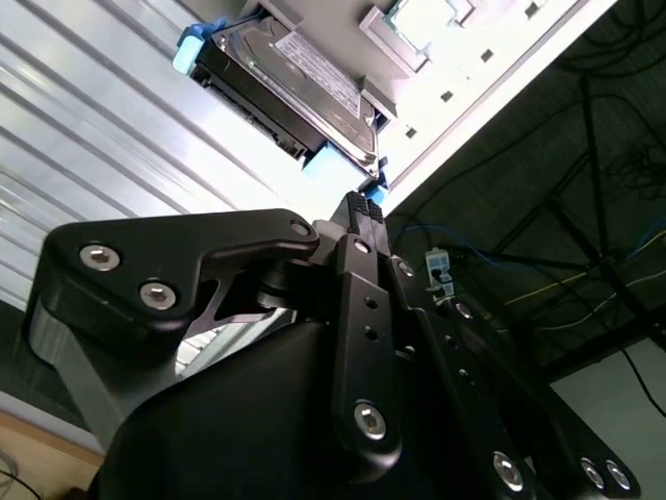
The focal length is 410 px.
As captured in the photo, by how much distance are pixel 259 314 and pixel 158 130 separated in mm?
301

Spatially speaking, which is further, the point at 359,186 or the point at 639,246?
the point at 639,246

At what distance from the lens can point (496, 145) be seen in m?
1.167

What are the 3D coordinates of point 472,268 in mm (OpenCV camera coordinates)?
(472, 67, 1375)

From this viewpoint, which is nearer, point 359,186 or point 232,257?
point 232,257

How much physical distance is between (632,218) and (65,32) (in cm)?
146.5

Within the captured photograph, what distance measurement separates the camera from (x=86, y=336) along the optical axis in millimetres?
71

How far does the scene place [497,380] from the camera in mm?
101

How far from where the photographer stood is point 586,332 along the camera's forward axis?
1482 millimetres

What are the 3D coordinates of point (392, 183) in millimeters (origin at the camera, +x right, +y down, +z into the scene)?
(56, -58, 375)

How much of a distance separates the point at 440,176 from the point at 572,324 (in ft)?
2.547

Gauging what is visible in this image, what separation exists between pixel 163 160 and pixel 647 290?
1.596m

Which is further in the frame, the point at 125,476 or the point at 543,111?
the point at 543,111

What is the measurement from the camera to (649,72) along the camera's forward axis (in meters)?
1.046

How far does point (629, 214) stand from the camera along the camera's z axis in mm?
1243

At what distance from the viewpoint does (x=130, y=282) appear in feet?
0.233

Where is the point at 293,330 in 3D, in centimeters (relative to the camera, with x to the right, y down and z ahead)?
(-0.8, 1.7, 8.6)

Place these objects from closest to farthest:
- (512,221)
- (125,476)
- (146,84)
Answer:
1. (125,476)
2. (146,84)
3. (512,221)

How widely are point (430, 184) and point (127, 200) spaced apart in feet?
3.252

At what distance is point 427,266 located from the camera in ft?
4.528

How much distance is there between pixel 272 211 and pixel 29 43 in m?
0.347

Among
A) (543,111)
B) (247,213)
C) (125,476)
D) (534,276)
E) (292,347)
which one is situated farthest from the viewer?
(534,276)

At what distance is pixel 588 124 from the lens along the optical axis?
110.1 centimetres
